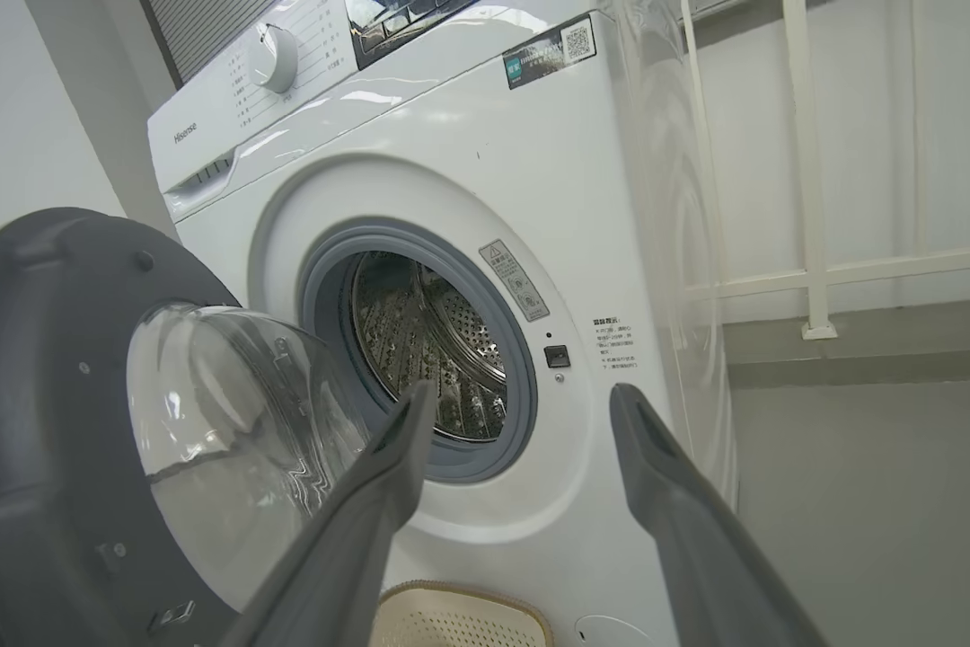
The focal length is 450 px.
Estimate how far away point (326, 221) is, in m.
0.47
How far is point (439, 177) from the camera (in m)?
0.38
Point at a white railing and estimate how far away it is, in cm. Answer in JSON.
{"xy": [811, 279], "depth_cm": 101.4}
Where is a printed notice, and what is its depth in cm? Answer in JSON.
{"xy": [612, 331], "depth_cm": 35.4}
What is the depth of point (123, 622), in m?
0.20
